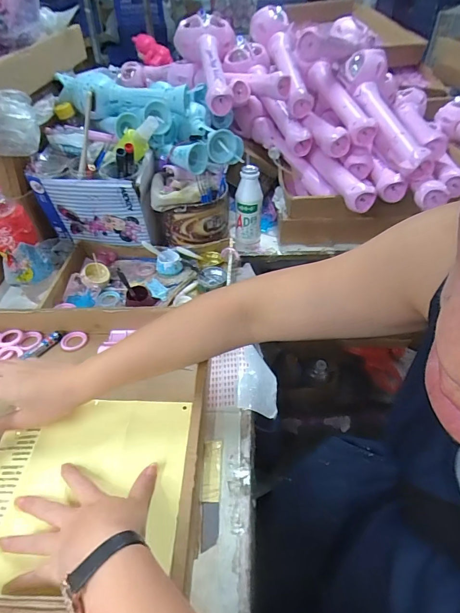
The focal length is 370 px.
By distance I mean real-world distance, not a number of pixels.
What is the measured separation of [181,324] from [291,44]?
74.5 centimetres

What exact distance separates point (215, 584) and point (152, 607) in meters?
0.110

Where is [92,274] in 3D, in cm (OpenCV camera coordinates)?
(-24.1, -5.6, 64.3)

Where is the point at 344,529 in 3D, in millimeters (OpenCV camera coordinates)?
(122, 236, 390)

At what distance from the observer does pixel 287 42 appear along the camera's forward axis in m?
0.802

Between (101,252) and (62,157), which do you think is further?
(101,252)

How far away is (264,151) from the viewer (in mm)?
780

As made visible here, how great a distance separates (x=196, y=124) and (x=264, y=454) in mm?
876

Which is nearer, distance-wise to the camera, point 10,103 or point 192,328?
point 192,328

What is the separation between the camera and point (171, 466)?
41.2 cm

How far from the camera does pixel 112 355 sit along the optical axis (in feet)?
1.327

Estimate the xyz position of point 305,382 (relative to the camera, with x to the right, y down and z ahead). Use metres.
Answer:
(0.213, 0.215, 1.040)

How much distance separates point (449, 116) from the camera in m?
0.854

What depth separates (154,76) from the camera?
1229 mm

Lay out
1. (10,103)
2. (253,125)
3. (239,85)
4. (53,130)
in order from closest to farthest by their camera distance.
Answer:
1. (10,103)
2. (53,130)
3. (239,85)
4. (253,125)

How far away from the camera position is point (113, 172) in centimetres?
58.9

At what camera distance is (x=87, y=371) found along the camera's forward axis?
40.3 centimetres

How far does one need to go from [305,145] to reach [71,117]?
426 millimetres

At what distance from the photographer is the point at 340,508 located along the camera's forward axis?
1.371 ft

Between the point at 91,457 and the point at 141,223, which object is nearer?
the point at 91,457

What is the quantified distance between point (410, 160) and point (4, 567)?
2.413 feet

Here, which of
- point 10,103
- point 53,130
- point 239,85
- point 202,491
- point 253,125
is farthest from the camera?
point 253,125

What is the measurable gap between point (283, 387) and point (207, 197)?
60.8 centimetres
